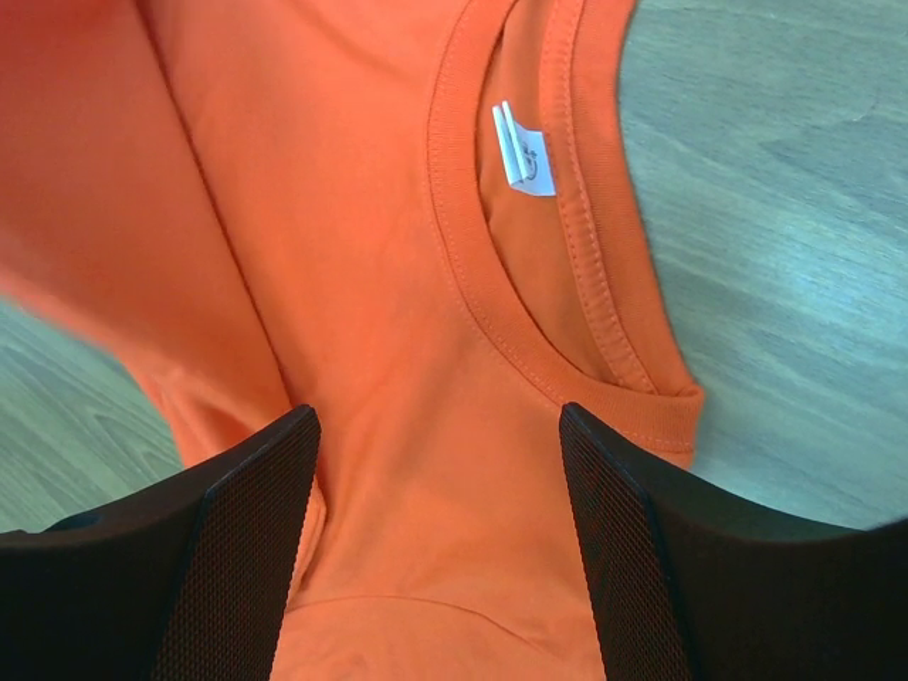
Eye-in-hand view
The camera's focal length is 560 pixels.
Question: Please indicate whether the t-shirt seen at (257, 197) is to the right or left of the gripper jaws in the image.
Answer: left

Question: Is the t-shirt seen at (257, 197) to the left or right of the white tag in the image?
Answer: left

